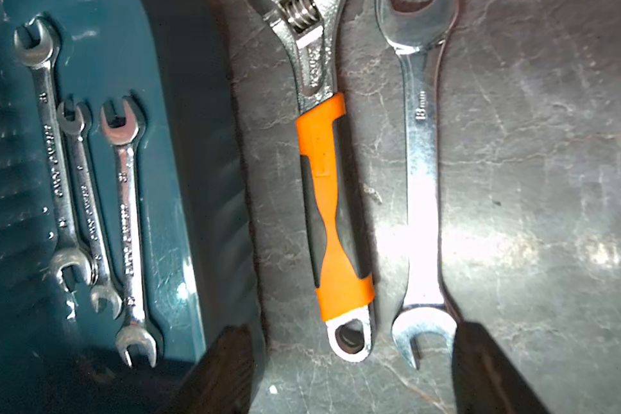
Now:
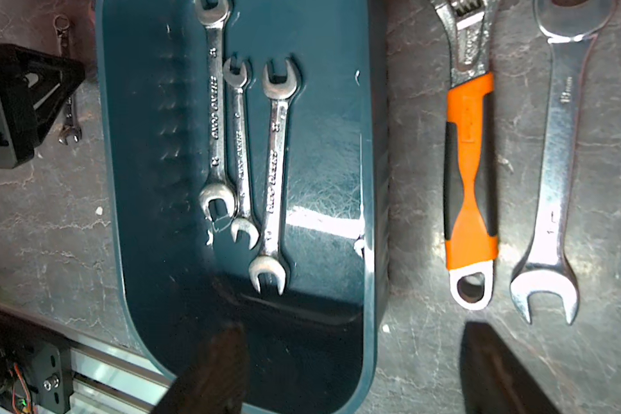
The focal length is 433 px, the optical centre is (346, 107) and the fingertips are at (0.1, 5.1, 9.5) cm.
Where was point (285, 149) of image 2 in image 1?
[137, 200]
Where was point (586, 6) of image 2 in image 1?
[430, 9]
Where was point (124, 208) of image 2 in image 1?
out of view
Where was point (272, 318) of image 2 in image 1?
[147, 393]
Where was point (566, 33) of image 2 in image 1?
[412, 42]
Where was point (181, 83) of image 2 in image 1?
[12, 137]
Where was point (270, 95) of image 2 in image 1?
[112, 141]
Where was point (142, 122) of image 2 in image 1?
out of view
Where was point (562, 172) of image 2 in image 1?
[429, 197]
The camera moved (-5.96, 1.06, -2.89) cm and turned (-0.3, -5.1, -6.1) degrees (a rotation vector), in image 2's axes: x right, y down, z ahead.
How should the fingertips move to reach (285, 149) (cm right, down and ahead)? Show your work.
Match in image 1: (137, 200)
Lens distortion: small
With the camera's turn undone = (137, 200) rotated by (0.3, 5.1, 6.1) degrees = (175, 174)
Disparity in x = 175 - 285 = -110 px
Pixels from centre = 175 - 346 = -171 px
Depth = (focal length · move right - pixels from centre · move ahead) / disparity = (433 · (-5.96) - (-171) · (-2.89)) / (-110) = (-2580.68 - 494.19) / (-110) = -3074.87 / (-110) = 28.0 cm
Right of the camera ≈ -4.0 cm
Down from the camera ≈ 2.5 cm
Offset = (right, down, depth) - fingertips = (-4.0, 2.5, 28.0) - (0.1, 5.1, 9.5) = (-4.1, -2.6, 18.5) cm
Would closing now pinch that exact spot? no
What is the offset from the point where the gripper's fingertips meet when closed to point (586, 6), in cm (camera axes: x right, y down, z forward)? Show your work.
Match in image 1: (430, 9)
Lens distortion: small
With the camera's turn undone = (430, 9) rotated by (0.3, 5.1, 6.1) degrees = (481, 16)
Disparity in x = 481 - 586 = -105 px
Pixels from centre = 481 - 346 = 135 px
Depth = (focal length · move right - pixels from centre · move ahead) / disparity = (433 · (-5.96) - 135 · (-2.89)) / (-105) = (-2580.68 - (-390.15)) / (-105) = -2190.53 / (-105) = 20.9 cm
Right of the camera ≈ 11.6 cm
Down from the camera ≈ -4.6 cm
Offset = (right, down, depth) - fingertips = (11.6, -4.6, 20.9) - (0.1, 5.1, 9.5) = (11.5, -9.7, 11.4) cm
Would closing now pinch that exact spot? no
